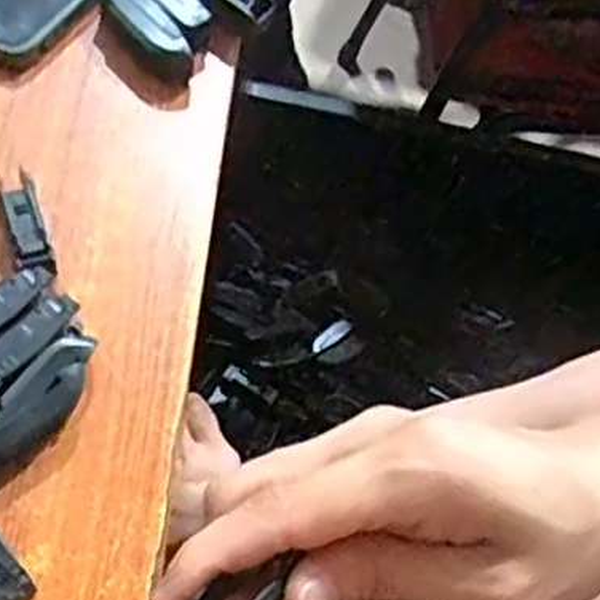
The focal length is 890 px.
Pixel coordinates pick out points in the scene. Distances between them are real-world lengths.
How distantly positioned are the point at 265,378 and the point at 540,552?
57.2 centimetres

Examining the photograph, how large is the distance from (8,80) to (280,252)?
0.449 metres

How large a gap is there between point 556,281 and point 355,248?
0.592 feet

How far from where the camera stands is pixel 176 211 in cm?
37.7

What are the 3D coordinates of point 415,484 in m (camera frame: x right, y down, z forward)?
(0.027, 0.043, 0.211)

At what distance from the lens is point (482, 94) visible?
85.0cm

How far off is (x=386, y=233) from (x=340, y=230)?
0.137ft

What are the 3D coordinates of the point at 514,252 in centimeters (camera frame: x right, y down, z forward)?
(18.6, -3.7, 85.2)

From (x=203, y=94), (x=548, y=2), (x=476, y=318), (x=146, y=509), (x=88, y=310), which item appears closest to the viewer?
(x=146, y=509)

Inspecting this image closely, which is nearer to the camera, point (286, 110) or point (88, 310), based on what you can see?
point (88, 310)

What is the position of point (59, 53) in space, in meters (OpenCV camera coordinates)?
(-0.108, -0.109, 0.409)

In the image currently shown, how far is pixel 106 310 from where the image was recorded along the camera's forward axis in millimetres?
346

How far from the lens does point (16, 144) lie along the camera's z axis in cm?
37.8

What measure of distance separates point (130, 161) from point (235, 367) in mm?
417

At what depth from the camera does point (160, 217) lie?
374 millimetres

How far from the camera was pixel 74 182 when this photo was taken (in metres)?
0.374

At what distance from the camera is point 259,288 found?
815mm

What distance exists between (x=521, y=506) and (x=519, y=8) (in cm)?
64.7

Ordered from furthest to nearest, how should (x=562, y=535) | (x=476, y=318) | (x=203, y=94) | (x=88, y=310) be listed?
(x=476, y=318) → (x=203, y=94) → (x=88, y=310) → (x=562, y=535)

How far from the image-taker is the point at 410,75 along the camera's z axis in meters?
1.240

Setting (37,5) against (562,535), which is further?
(37,5)

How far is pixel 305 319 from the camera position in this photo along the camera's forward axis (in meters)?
0.825

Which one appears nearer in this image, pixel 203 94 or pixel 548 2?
pixel 203 94
